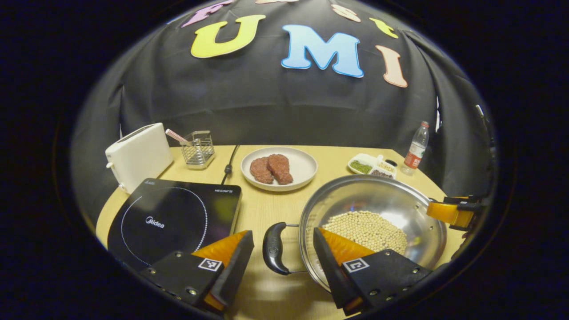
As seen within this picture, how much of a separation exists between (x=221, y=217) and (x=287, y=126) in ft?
1.578

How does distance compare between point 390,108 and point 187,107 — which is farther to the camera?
point 390,108

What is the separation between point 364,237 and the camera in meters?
0.190

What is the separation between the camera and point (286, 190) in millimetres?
336

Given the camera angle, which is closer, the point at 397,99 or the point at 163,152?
the point at 163,152

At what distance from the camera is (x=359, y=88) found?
0.490 m

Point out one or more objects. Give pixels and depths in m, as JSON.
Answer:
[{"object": "bean-filled pot", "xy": [400, 209], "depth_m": 0.213}]

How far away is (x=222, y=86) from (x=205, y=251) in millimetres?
601

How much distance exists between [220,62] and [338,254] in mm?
698

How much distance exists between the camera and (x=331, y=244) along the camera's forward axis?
0.330ft

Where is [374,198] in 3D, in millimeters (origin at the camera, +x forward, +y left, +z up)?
(247, -187, -85)

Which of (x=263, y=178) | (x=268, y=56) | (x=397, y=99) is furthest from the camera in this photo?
(x=397, y=99)

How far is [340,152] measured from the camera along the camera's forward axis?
0.537 m

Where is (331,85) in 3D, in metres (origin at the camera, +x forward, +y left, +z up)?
(0.487, -0.196, 0.363)

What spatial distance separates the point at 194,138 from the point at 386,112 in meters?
0.868

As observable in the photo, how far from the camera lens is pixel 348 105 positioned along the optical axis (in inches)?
20.89

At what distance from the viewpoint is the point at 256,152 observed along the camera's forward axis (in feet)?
1.508

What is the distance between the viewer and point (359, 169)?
399mm
